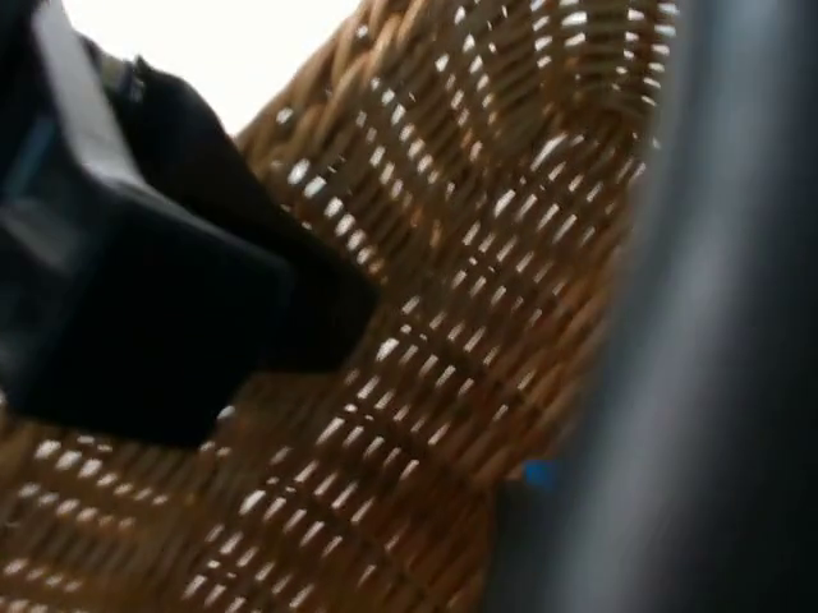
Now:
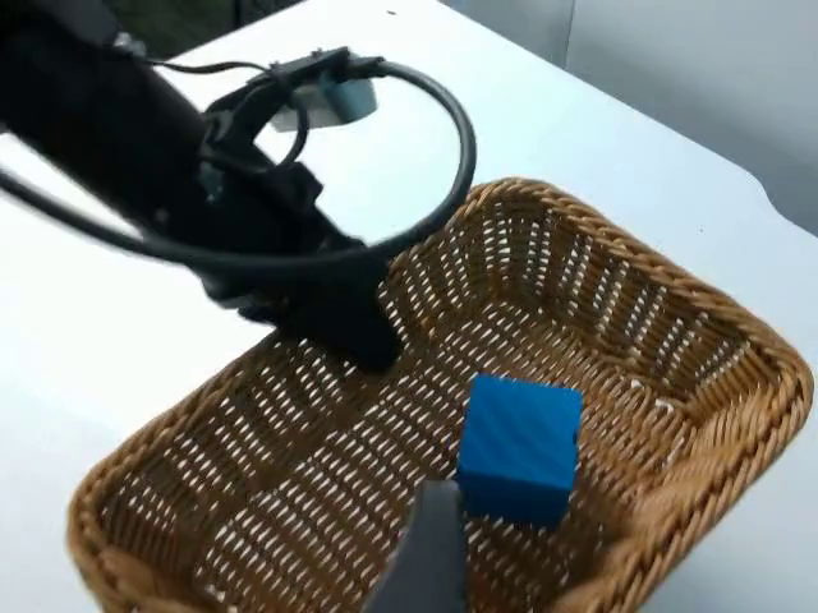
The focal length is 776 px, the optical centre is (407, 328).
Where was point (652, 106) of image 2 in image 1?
out of view
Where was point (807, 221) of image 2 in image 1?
out of view
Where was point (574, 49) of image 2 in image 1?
out of view
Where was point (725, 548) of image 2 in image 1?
out of view
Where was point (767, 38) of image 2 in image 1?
out of view
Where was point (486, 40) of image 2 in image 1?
out of view
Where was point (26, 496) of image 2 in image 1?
out of view
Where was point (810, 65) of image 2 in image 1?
out of view
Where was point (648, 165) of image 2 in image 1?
out of view
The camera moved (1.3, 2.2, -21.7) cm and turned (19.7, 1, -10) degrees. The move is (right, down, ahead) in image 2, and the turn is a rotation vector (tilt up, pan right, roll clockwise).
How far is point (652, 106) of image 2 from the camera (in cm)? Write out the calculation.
Match in image 1: out of view, so can't triangulate
Depth ≈ 78.9 cm
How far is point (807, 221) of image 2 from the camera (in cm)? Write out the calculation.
Match in image 1: out of view, so can't triangulate
Depth ≈ 72.1 cm
